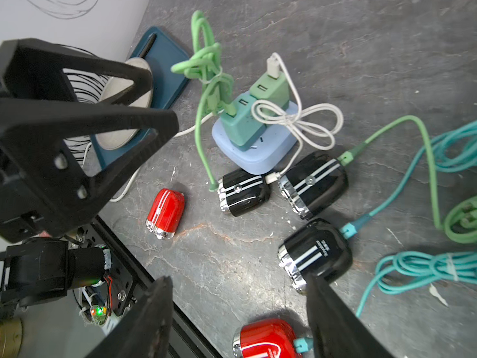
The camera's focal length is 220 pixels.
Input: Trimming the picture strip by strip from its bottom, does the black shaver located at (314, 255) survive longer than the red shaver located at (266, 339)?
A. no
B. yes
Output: B. yes
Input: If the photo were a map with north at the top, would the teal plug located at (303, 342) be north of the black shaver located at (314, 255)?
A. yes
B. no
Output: B. no
